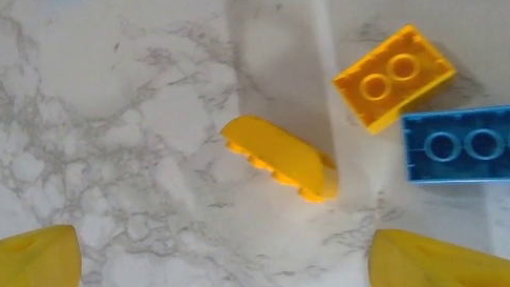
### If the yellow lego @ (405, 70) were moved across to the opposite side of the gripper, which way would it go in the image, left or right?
Left

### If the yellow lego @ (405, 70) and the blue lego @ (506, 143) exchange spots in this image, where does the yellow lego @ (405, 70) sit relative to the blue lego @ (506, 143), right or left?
Right

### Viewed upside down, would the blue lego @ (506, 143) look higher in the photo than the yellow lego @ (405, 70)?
Yes

